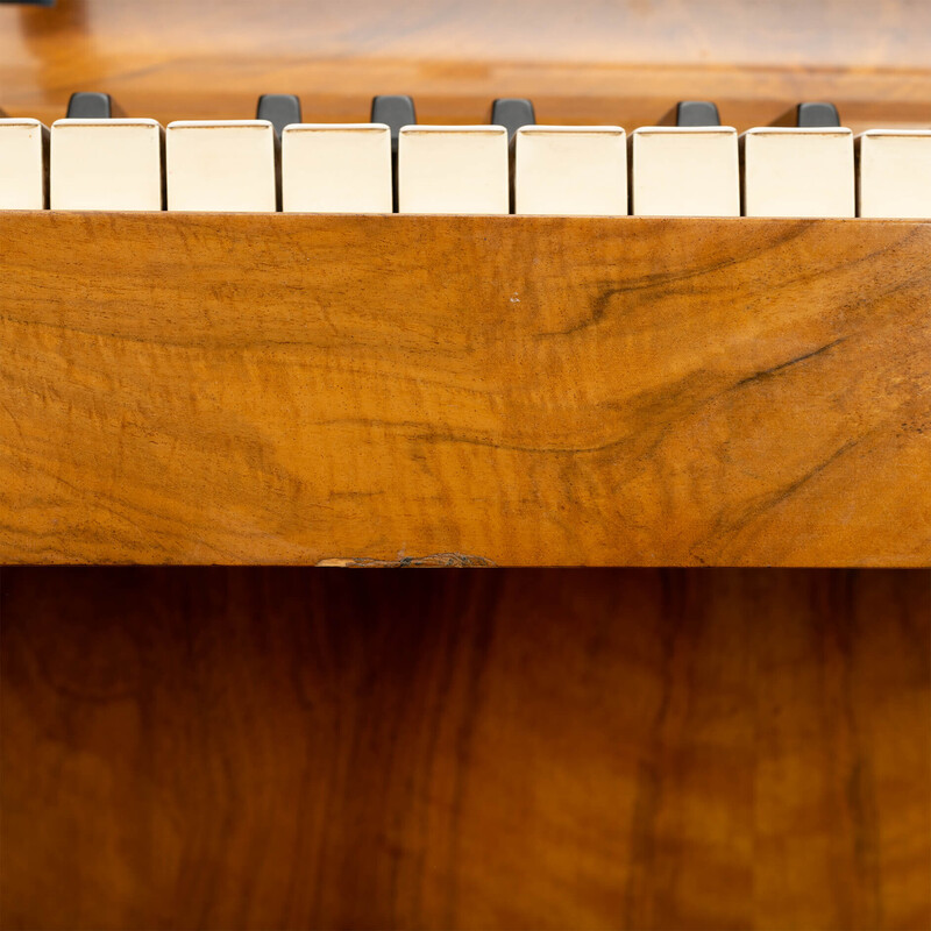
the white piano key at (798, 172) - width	2.2cm
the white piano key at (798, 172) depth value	25.3cm
